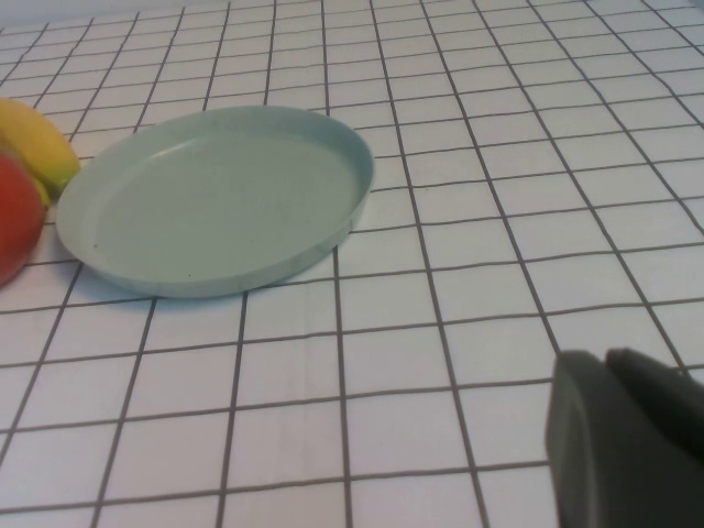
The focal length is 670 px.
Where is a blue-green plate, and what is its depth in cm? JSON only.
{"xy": [221, 198], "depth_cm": 44.1}
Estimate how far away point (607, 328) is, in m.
0.33
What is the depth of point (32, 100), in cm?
61.6
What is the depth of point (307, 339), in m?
0.34
